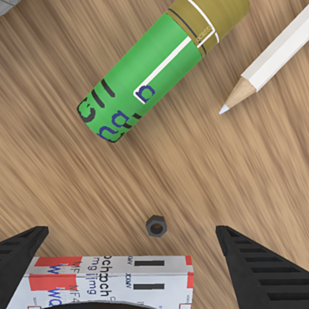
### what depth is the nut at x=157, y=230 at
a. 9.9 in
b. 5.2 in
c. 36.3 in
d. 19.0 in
b

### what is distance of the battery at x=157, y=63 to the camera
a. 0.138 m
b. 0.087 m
b

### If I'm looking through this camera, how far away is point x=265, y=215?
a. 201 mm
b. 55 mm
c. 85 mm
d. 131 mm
d

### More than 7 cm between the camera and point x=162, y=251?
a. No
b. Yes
b

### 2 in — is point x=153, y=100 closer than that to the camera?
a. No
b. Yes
a

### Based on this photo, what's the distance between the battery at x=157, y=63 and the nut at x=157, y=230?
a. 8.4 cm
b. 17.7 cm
a

